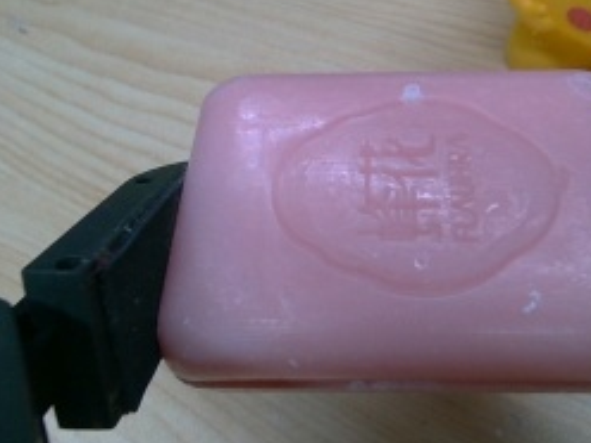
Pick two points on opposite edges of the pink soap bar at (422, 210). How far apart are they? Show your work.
Physical size ≈ 4.8 cm
Opposite edges: (422, 75), (422, 387)
Apparent size = 387 - 75 = 312 px
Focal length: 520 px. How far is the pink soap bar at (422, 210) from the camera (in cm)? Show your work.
Depth = focal length × physical size / apparent size = 520 × 4.8 / 312 = 8.0 cm
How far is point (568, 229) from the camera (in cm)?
7.4
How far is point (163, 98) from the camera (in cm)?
21.1
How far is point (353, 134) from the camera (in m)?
0.082
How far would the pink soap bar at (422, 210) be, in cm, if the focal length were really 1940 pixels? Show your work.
Depth = focal length × physical size / apparent size = 1940 × 4.8 / 312 = 29.8 cm
